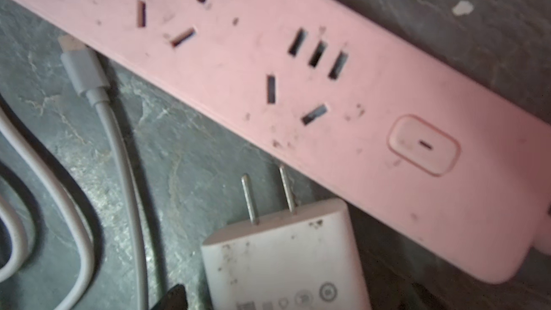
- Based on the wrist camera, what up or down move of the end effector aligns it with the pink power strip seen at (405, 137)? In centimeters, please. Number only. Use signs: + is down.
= -5.4
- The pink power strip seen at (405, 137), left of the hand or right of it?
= right
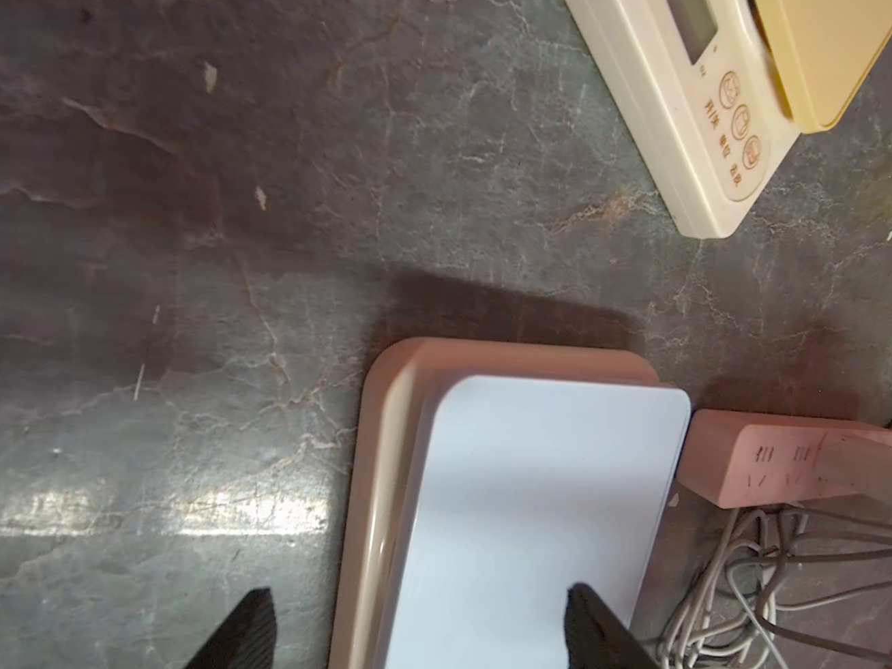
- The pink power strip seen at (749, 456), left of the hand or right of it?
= right
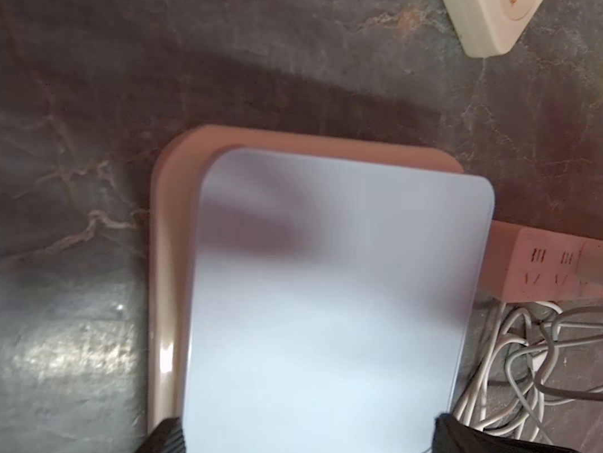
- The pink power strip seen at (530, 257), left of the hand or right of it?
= right
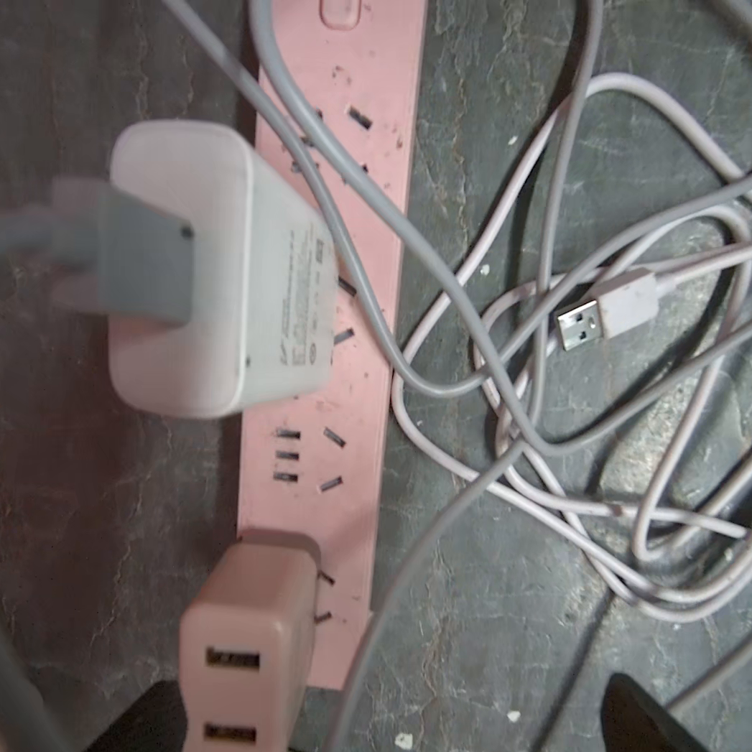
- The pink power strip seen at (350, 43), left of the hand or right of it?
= left
